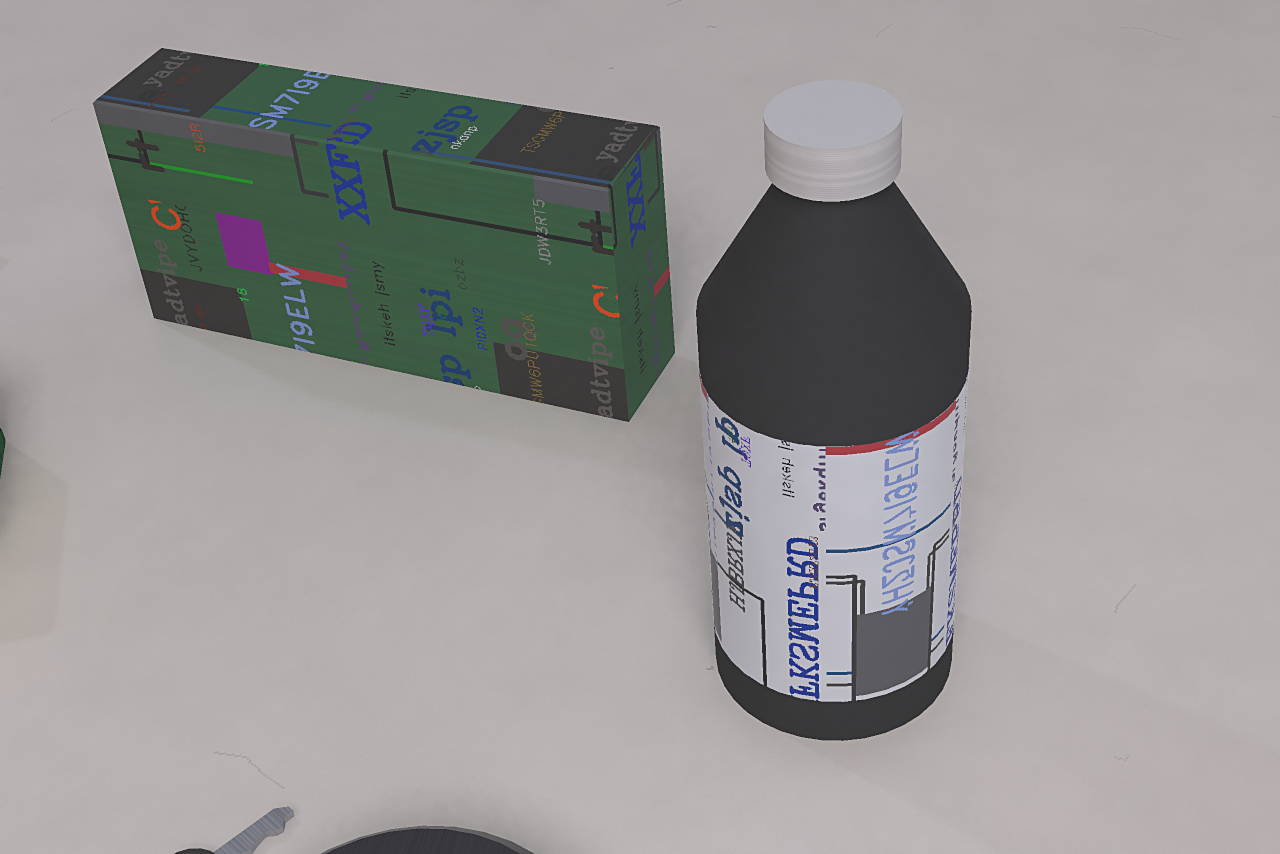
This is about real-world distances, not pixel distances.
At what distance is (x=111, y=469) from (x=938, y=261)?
0.968ft

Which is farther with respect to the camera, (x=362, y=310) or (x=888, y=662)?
(x=362, y=310)

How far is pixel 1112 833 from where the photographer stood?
0.452 m

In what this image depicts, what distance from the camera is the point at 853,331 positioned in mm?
406

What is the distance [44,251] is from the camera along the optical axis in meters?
0.692

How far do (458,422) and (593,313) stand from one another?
6.3 centimetres

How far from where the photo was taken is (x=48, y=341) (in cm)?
64.6

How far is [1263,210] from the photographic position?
2.164 ft

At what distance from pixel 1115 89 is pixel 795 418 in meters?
0.377

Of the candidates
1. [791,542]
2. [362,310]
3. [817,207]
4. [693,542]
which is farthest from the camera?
[362,310]

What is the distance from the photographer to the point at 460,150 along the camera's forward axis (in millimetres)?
557

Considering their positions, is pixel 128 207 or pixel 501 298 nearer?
pixel 501 298

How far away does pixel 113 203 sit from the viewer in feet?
2.350

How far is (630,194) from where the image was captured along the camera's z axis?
0.551m

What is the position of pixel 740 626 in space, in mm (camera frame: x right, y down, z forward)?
(26, 51, 471)

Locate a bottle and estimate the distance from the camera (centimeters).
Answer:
[833,429], 41.5 centimeters

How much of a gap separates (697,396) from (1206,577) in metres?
0.170

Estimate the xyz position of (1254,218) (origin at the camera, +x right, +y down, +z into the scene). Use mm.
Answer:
(218, -74, 656)
